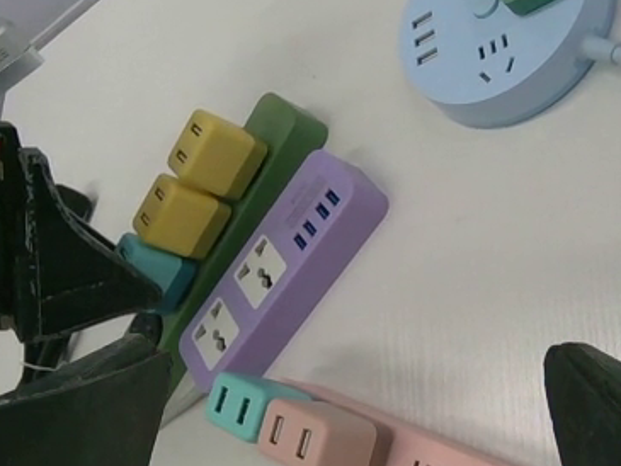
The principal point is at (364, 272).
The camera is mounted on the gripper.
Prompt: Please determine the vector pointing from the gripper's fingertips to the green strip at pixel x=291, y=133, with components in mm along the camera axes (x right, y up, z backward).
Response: (-42, 103, -257)

